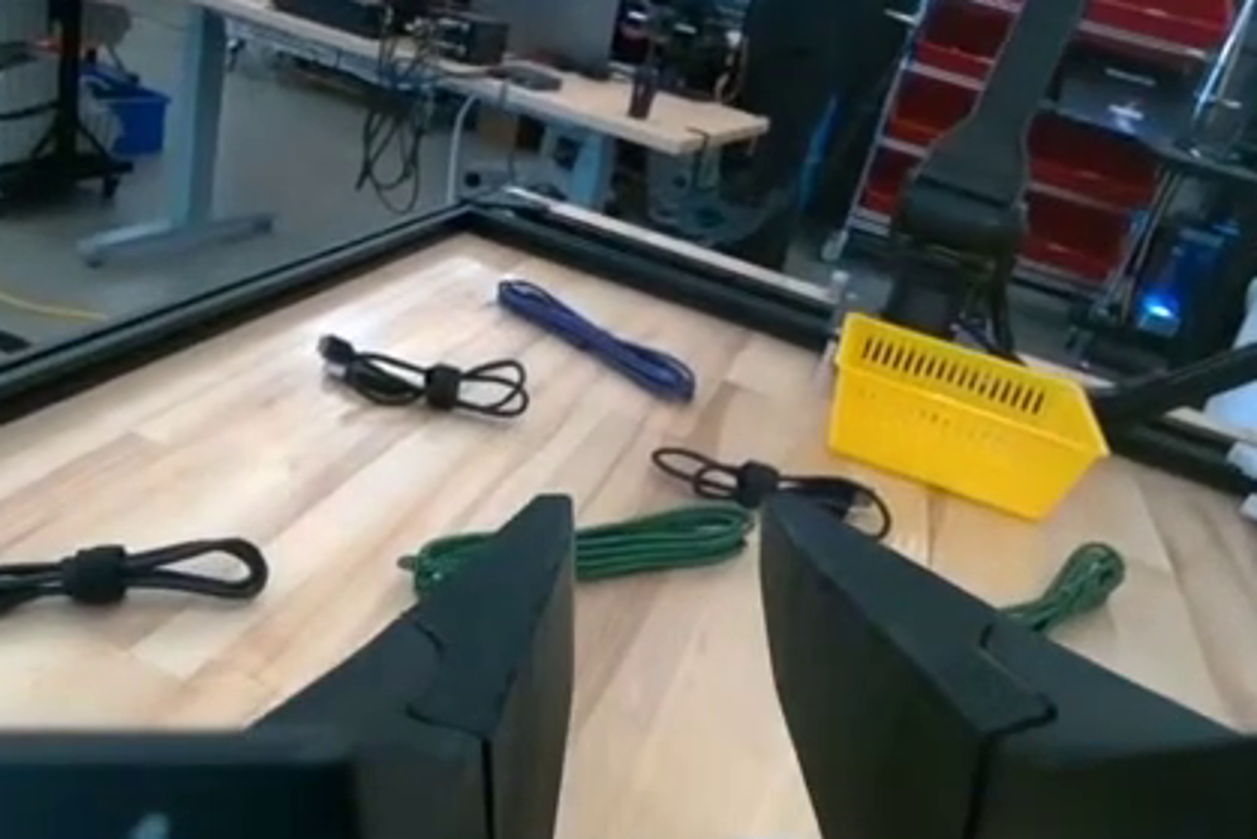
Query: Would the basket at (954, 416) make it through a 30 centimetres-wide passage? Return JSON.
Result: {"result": true}
